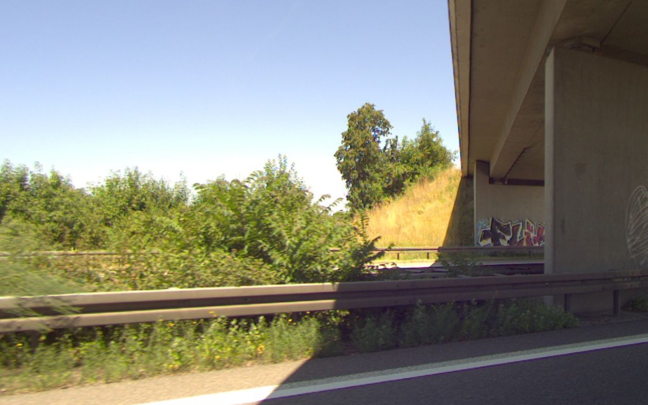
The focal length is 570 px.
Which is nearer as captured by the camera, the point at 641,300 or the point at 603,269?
the point at 603,269

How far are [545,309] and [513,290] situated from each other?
1.59ft

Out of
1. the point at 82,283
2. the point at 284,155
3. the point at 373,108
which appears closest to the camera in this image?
the point at 82,283

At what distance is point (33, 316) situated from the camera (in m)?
5.15

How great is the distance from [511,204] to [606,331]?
32.7m

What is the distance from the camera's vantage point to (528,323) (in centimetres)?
739

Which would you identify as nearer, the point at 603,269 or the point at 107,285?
the point at 107,285

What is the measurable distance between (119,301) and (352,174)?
48370mm

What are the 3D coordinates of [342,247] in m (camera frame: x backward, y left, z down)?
(-7.15, -0.24, 0.55)

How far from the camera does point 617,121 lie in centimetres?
1053

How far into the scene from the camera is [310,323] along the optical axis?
20.3 ft

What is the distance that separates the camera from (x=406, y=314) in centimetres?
715

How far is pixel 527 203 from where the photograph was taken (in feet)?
128

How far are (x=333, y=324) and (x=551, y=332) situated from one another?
2.70 m

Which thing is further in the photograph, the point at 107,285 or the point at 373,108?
the point at 373,108

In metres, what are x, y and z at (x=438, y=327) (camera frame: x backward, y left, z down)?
(-6.77, -1.39, 1.46)

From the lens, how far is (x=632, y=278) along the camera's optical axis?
9074mm

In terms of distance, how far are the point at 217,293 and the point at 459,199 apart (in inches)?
1540

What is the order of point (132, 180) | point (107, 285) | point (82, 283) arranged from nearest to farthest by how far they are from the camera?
point (82, 283), point (107, 285), point (132, 180)

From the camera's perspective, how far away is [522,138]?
76.3 feet

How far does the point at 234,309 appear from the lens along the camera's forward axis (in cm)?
601

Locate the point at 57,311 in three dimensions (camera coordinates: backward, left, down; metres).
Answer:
(-5.26, 2.39, 0.95)

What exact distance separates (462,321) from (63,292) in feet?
15.1
